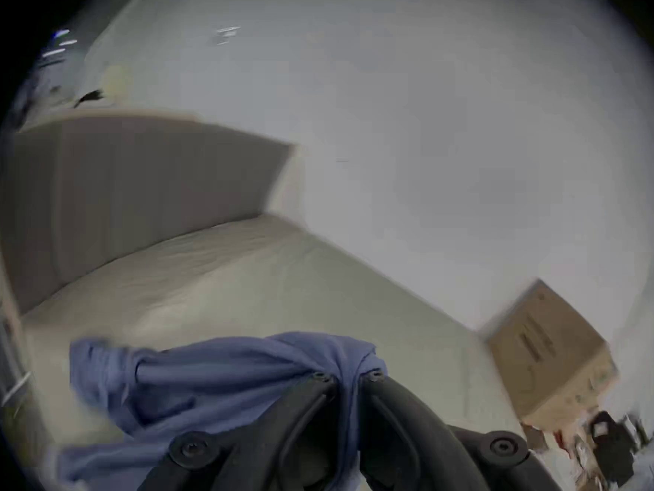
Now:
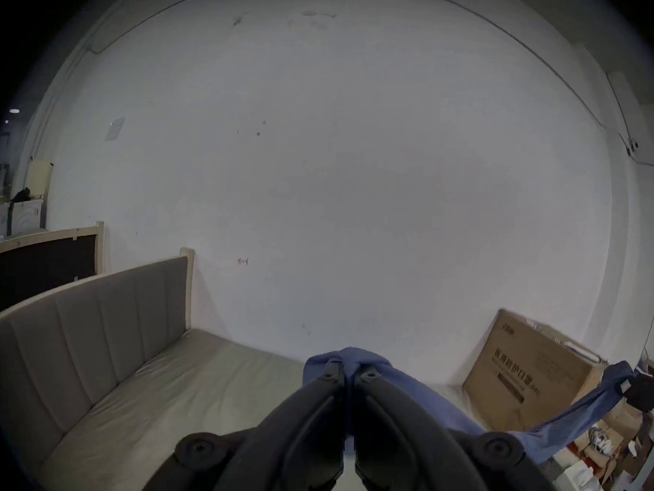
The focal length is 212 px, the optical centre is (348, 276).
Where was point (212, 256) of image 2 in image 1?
[310, 153]
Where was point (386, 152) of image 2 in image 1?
[479, 112]
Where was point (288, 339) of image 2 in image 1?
[357, 239]
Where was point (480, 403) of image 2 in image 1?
[499, 357]
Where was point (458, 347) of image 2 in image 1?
[496, 297]
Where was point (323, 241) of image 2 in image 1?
[414, 164]
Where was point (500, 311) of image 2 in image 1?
[538, 280]
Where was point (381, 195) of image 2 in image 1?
[468, 143]
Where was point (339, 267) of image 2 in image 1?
[421, 188]
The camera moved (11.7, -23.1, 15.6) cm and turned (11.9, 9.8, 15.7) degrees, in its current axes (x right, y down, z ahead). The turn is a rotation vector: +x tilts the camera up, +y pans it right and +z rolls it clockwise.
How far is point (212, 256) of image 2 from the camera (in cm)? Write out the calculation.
Match in image 1: (310, 153)
Lens distortion: too large to triangulate
Estimated depth ~ 81.6 cm
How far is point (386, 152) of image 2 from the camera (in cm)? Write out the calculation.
Match in image 1: (479, 112)
Lens distortion: too large to triangulate
Estimated depth ~ 75.5 cm
